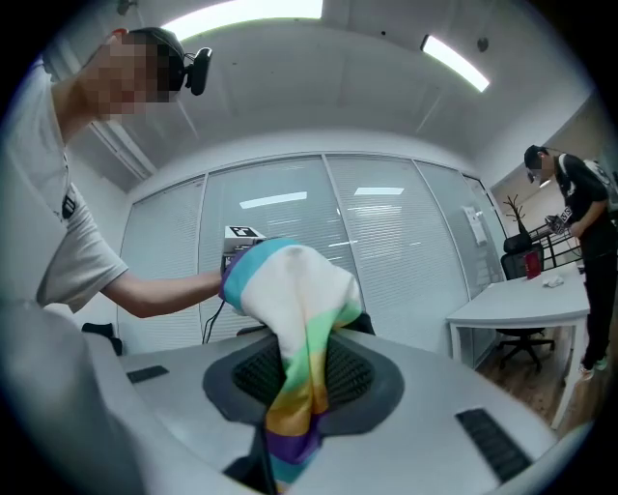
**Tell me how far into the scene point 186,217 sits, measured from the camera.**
94.5 cm

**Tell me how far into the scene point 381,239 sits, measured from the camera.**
97.9 cm

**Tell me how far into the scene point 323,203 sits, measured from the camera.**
103.0 cm

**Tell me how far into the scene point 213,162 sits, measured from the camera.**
109.8 cm

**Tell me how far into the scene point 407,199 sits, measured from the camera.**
111.0 cm

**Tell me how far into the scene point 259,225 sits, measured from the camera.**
95.5 cm

